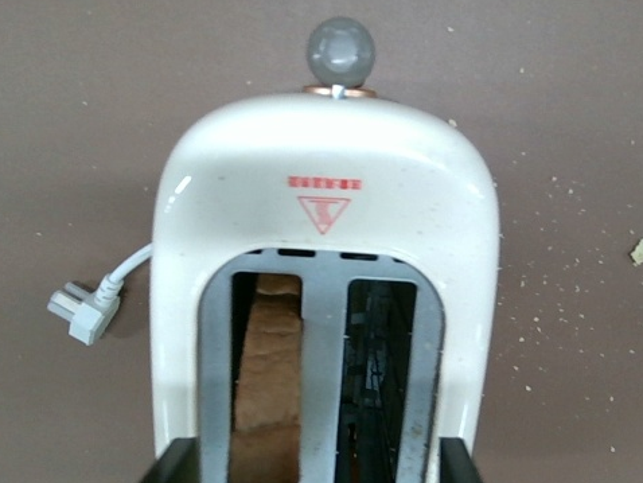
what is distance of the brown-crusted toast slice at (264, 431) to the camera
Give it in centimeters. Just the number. 14.5
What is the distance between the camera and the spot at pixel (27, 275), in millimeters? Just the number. 356
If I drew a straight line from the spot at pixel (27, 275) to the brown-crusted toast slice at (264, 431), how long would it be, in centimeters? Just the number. 27.8
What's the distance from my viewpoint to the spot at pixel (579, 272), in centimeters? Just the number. 34.5
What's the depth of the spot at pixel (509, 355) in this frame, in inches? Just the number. 14.2
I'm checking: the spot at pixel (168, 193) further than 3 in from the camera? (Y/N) Y
